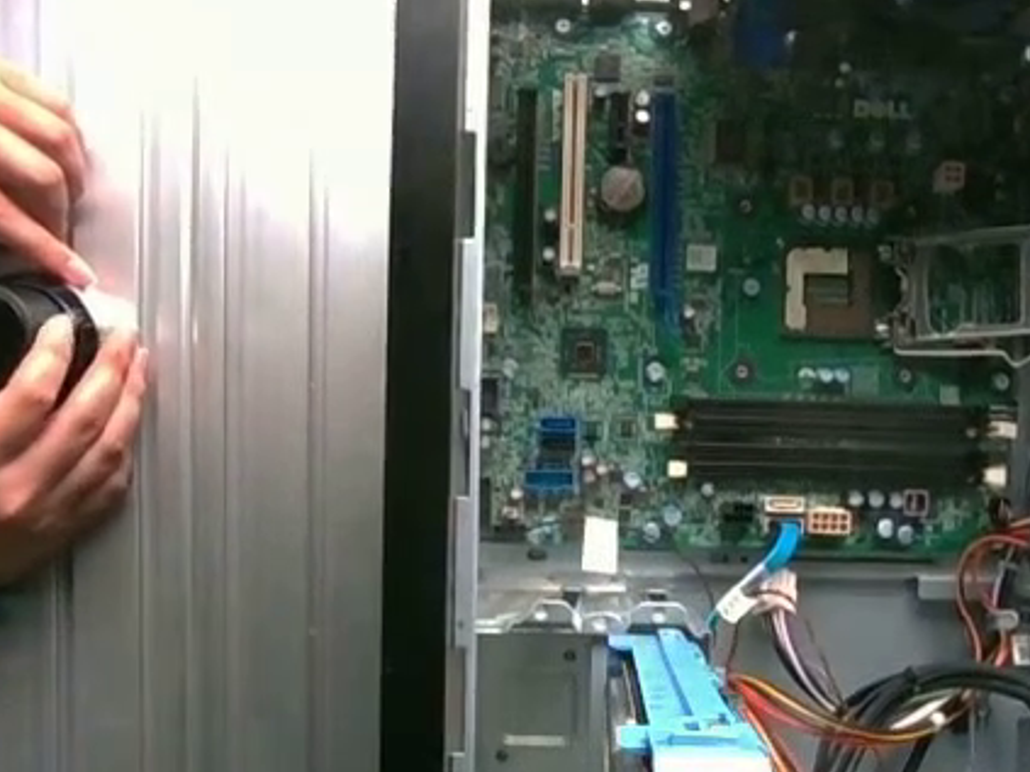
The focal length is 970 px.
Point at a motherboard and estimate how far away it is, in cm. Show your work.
Location: (763, 266)
Endpoints: (756, 547), (773, 31)
Size in the image = √((773 − 756)² + (547 − 31)²) = 516 px
Real size ≈ 23.3 cm
Depth = focal length × real size ÷ size in the image = 970 × 23.3 ÷ 516 = 43.8 cm
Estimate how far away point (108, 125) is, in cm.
44.9
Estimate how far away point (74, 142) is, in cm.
42.6
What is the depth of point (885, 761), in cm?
45.2
